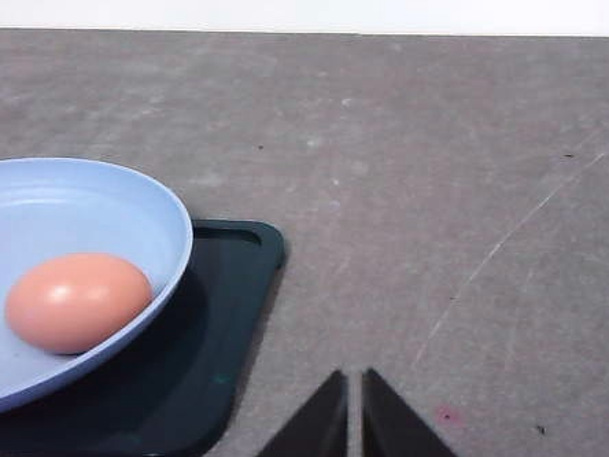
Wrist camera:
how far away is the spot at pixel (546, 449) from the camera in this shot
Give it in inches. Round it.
9 inches
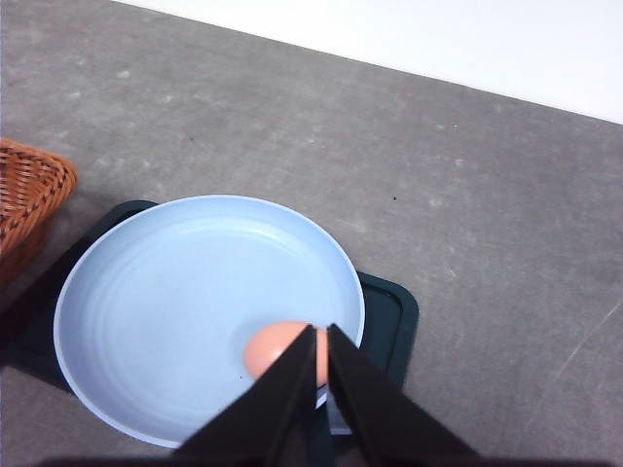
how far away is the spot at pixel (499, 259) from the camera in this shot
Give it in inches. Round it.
16 inches
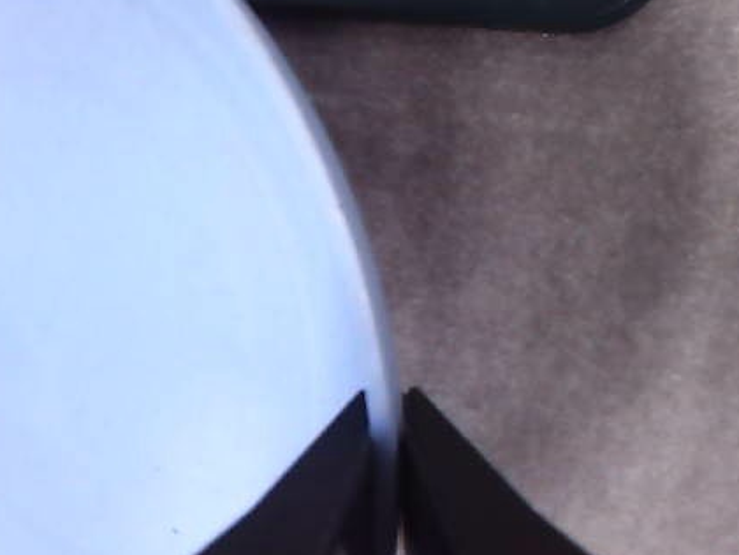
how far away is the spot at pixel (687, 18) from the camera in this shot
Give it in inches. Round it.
7 inches
